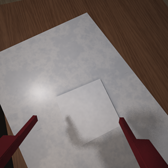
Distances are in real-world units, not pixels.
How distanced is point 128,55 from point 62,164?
288 mm

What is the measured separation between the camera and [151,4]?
0.27m

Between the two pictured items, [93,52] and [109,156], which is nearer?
[109,156]

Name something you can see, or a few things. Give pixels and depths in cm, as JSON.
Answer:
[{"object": "tile", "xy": [87, 112], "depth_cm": 17.7}]

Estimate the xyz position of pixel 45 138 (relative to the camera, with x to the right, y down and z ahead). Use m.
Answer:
(-0.078, 0.110, 0.168)

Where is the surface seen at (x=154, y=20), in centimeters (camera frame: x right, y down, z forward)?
(21.8, -19.6, 25.5)

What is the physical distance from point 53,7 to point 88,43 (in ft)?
0.53

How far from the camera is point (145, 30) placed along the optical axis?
24.4cm

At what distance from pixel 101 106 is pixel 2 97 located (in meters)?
0.22

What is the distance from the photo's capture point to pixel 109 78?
0.666 ft

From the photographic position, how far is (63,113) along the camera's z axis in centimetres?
17.5

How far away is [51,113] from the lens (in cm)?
17.9

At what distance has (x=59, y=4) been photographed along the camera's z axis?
9.85 inches

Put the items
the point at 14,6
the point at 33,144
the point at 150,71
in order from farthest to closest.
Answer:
the point at 14,6 → the point at 150,71 → the point at 33,144

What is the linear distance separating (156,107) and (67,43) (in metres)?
0.27

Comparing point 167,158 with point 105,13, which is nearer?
point 167,158

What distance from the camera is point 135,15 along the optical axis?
0.26m

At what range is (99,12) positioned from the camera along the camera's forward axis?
251mm
